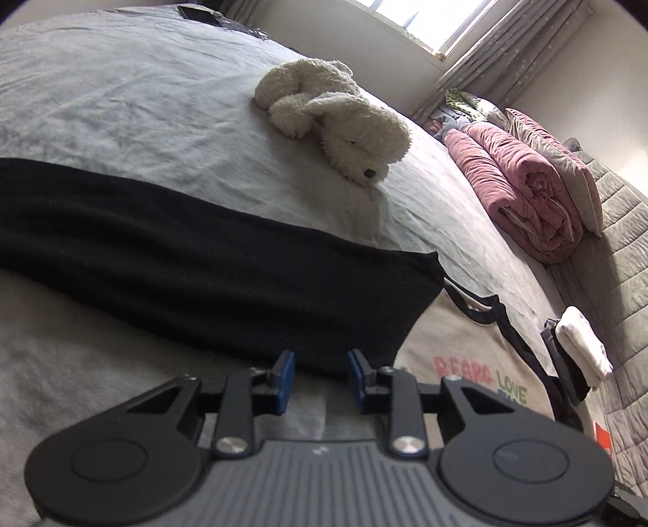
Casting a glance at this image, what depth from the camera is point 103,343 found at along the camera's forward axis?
12.7 cm

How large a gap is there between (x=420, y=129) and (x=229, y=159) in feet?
4.036

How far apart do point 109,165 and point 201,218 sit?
0.099 meters

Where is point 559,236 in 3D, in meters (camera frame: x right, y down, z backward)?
(0.962, -0.195, -0.923)

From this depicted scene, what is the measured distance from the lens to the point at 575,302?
850mm

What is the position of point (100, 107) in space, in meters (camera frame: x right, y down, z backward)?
(-0.238, -0.194, -0.222)

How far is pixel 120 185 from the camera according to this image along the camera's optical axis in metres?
0.178

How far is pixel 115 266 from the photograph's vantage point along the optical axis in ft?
0.465

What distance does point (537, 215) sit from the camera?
872 millimetres

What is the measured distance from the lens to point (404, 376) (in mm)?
97

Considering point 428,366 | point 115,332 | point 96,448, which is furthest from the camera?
point 428,366

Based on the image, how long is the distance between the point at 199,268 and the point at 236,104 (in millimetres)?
322

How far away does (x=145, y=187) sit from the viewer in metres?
0.190

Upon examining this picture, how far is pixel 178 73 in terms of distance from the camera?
35.9 centimetres

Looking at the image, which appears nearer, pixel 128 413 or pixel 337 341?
pixel 128 413

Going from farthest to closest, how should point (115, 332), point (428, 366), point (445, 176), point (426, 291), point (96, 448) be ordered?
point (445, 176)
point (426, 291)
point (428, 366)
point (115, 332)
point (96, 448)

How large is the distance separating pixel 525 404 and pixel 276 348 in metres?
0.350

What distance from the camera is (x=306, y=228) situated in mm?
270

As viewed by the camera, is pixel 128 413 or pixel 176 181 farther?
pixel 176 181

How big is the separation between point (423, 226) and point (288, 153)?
0.238 metres

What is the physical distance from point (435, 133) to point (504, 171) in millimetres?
1034

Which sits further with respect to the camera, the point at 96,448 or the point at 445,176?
the point at 445,176

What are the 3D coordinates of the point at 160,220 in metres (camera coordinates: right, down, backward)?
(-0.109, -0.045, -0.184)
